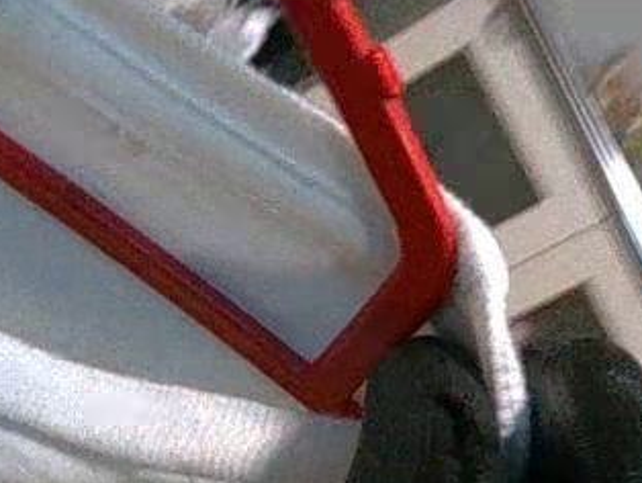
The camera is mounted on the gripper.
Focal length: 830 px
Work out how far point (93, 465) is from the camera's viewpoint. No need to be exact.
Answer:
Roughly 4 in.
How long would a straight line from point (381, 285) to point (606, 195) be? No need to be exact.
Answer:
Roughly 37 in.
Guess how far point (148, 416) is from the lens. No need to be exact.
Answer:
Roughly 4 in.
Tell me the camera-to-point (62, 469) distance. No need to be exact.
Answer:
Roughly 4 in.
